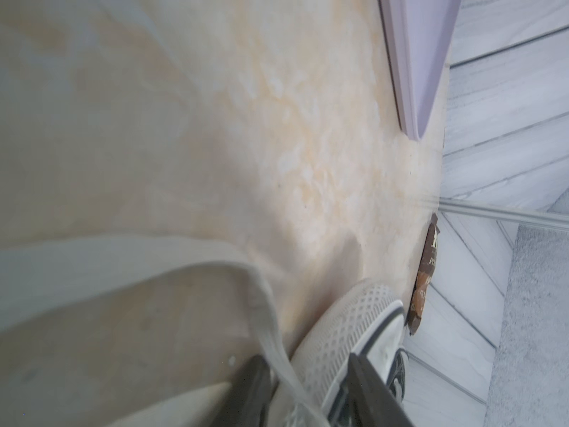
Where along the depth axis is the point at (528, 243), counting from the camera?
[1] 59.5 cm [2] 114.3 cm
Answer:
1
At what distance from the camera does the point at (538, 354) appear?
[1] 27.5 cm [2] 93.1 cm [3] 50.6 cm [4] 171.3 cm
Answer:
3
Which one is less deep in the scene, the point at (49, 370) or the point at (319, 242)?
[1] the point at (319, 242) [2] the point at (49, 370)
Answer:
2
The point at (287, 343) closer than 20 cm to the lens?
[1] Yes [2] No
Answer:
1
